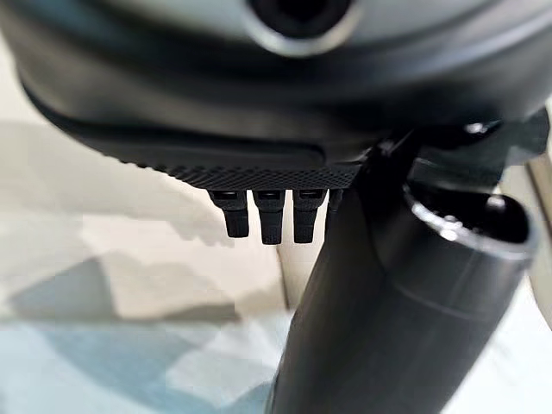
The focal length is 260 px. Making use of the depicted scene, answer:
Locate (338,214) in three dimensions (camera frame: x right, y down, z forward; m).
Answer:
(0.016, -0.001, 0.086)

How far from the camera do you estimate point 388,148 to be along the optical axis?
0.217ft

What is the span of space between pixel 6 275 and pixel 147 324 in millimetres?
89

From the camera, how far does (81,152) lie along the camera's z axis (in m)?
0.173

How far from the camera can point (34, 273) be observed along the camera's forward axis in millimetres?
142

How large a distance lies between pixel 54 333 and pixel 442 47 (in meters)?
0.208

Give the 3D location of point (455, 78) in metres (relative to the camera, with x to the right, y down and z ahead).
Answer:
(0.030, -0.025, 0.047)

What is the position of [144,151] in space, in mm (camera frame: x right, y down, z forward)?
(-36, -17, 66)

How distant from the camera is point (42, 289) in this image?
0.471 ft

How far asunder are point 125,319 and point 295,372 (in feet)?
0.475

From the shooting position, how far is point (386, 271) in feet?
0.209

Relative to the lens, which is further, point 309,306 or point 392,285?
point 309,306

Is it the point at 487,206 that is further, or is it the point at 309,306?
the point at 309,306

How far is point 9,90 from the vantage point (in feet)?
0.465

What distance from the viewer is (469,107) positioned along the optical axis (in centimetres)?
5.2

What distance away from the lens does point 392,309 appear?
64 mm

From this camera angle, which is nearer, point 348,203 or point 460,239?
point 460,239

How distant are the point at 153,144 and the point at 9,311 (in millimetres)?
142

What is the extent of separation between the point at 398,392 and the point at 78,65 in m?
0.105

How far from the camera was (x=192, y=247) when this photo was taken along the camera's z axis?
0.798 feet
